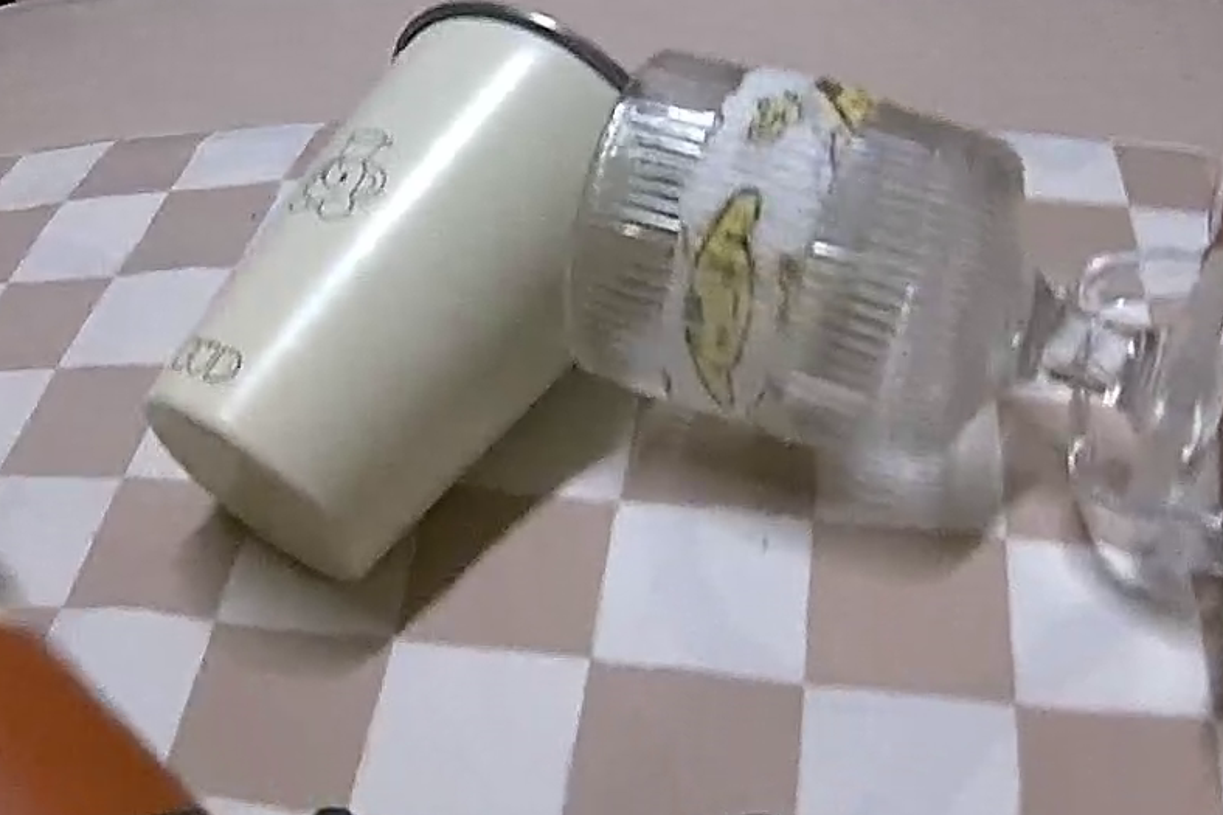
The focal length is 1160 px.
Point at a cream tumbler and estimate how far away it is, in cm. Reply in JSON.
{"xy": [387, 326], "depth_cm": 20.8}
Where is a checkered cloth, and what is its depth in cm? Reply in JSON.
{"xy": [627, 641], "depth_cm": 22.3}
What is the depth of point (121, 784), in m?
0.134
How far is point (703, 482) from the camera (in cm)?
24.5
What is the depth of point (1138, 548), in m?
0.216
